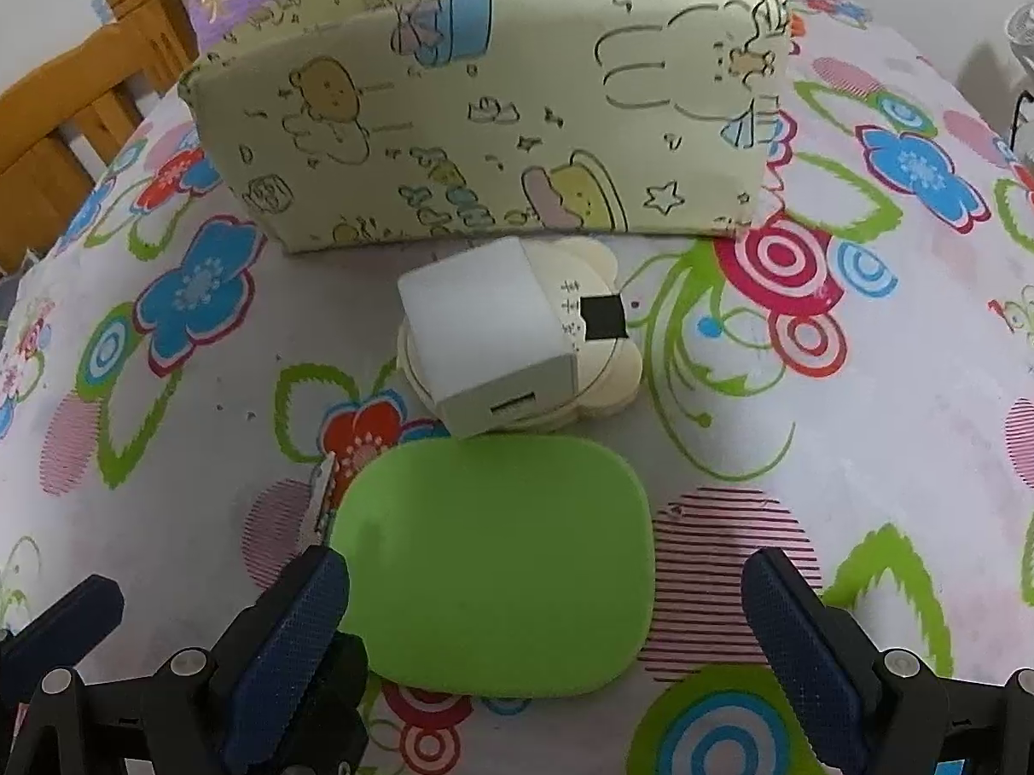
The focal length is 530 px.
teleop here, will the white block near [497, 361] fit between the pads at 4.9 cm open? Yes.
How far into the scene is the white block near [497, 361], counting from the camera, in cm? 13.3 cm.
